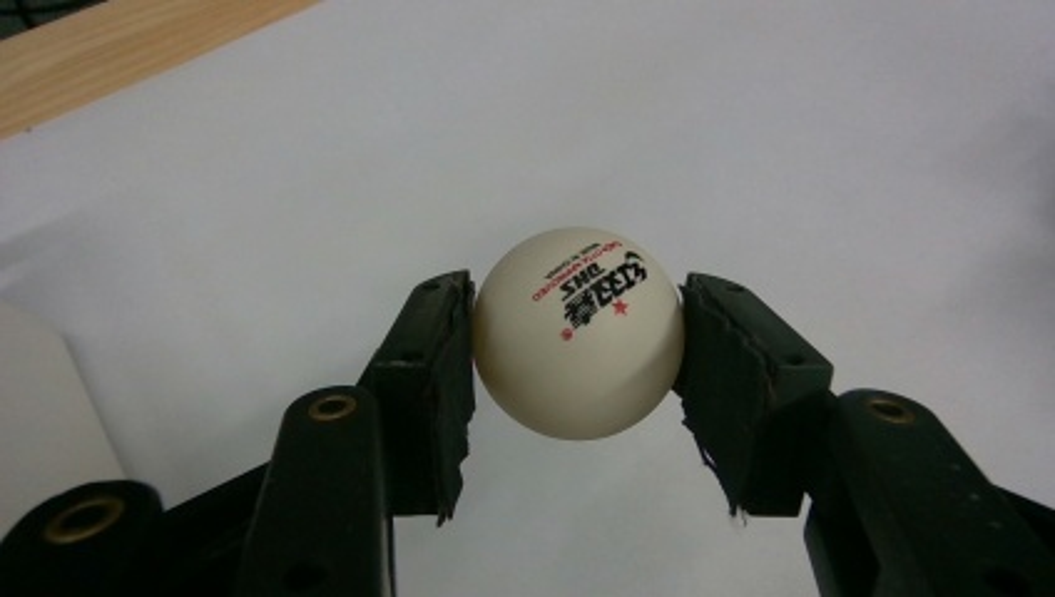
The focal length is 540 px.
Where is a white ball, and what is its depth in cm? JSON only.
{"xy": [576, 314], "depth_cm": 8.0}
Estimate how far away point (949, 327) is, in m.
0.251
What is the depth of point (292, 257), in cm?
24.5
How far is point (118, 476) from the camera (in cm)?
19.2
